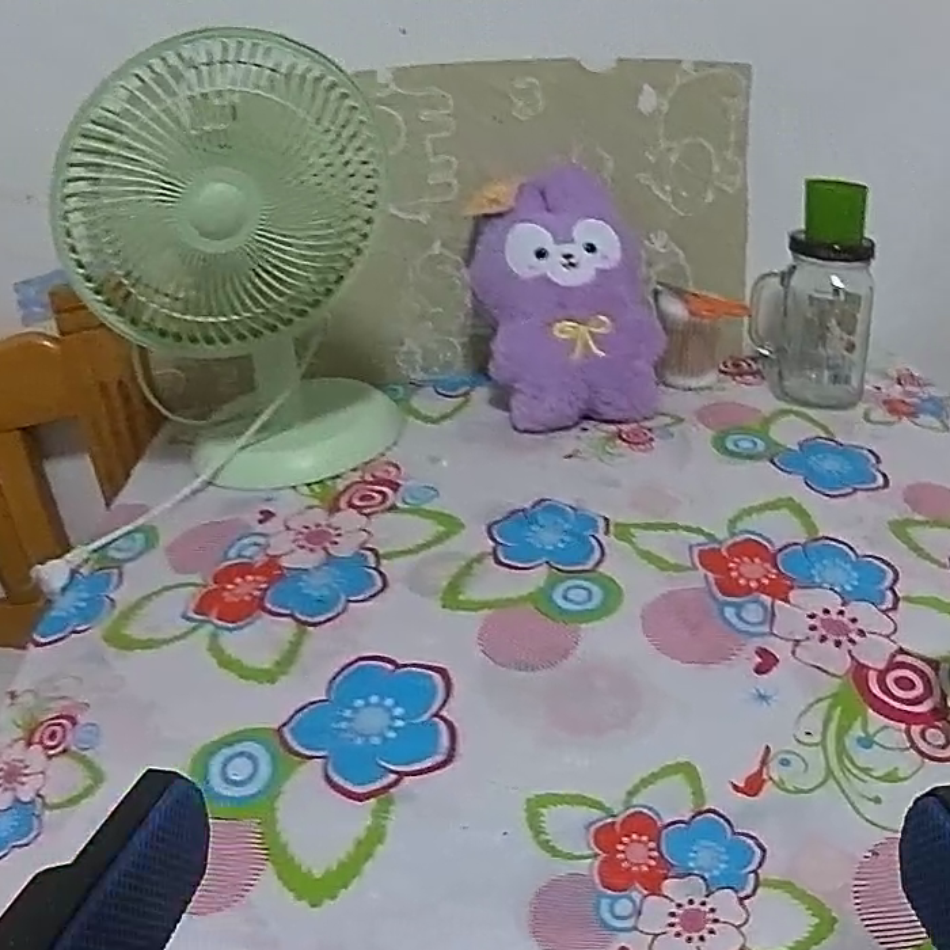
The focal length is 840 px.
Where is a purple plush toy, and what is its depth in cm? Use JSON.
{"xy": [558, 280], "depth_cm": 61.9}
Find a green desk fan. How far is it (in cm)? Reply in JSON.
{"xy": [219, 170], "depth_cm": 42.8}
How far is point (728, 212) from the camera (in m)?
0.715
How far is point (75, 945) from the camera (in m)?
0.070
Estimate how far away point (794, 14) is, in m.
0.621
